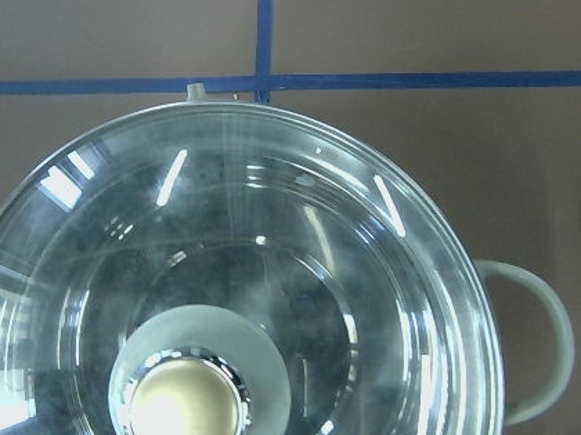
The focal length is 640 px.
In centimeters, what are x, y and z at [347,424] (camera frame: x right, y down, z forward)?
(3.1, 11.4, 35.1)

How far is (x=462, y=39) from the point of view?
412 mm

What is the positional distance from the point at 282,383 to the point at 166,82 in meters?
0.246

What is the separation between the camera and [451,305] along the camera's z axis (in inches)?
10.84

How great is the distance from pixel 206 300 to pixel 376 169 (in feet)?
0.470

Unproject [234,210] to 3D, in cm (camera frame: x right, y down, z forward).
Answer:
(-3.1, -0.4, 35.1)

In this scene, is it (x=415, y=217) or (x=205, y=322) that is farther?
(x=415, y=217)

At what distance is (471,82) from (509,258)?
11.4 cm

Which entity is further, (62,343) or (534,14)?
(534,14)

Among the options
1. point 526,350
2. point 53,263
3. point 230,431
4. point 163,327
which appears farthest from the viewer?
point 526,350

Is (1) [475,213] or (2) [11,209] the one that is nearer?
(2) [11,209]

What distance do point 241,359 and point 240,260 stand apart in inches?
5.57

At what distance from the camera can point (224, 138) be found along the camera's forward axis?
302 mm

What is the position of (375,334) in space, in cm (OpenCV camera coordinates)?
(4.6, 6.3, 34.6)

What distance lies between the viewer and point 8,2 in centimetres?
43.2

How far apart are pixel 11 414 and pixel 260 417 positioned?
13.7 centimetres

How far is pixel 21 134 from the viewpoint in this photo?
16.76 inches

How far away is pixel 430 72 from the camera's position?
412 mm

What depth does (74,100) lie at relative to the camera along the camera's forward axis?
0.425 meters

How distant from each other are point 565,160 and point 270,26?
206 mm

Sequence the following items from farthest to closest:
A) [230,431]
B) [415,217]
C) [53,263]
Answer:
[53,263] > [415,217] > [230,431]

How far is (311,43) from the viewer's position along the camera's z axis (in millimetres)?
418

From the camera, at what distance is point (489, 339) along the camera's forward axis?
0.880ft
